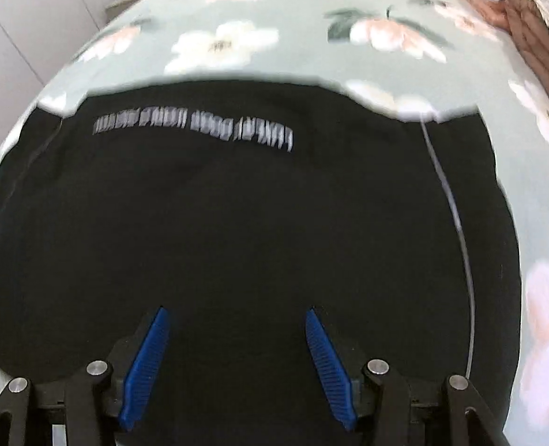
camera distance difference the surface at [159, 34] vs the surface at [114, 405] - 0.40 m.
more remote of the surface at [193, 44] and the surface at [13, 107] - The surface at [13, 107].
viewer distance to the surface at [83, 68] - 0.44 m.
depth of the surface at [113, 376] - 0.06 m.
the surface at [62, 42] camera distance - 0.88 m.
